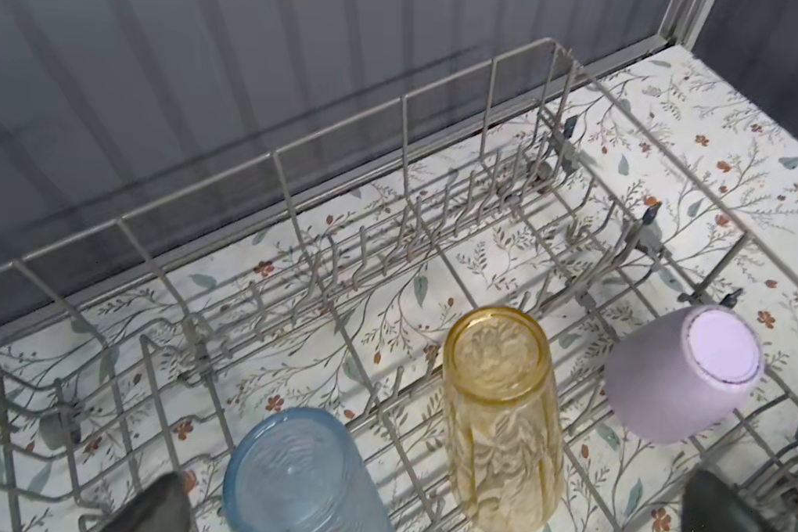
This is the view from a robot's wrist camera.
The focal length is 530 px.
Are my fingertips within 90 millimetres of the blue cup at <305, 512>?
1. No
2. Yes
1
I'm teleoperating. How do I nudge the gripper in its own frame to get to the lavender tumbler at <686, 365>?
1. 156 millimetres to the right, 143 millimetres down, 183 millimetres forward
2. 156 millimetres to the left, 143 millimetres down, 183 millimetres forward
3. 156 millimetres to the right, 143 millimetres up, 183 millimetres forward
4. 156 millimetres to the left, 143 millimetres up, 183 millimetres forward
1
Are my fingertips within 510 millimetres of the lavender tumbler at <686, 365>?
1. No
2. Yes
2
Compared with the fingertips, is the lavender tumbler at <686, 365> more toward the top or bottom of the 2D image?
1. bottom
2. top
2
